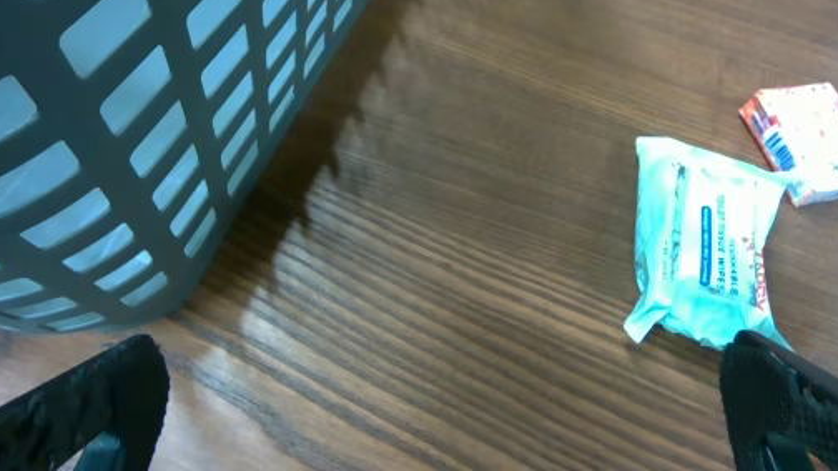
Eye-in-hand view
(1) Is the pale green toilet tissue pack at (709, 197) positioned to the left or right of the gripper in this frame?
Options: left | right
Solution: right
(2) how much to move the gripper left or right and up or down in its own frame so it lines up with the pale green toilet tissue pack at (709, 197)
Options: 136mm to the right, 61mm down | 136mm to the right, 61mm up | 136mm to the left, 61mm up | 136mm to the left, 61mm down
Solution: 136mm to the right, 61mm down
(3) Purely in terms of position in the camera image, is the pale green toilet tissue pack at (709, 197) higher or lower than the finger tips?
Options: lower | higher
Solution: higher
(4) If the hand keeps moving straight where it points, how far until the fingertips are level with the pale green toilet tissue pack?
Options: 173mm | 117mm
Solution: 173mm
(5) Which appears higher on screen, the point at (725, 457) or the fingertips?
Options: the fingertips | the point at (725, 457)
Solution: the fingertips
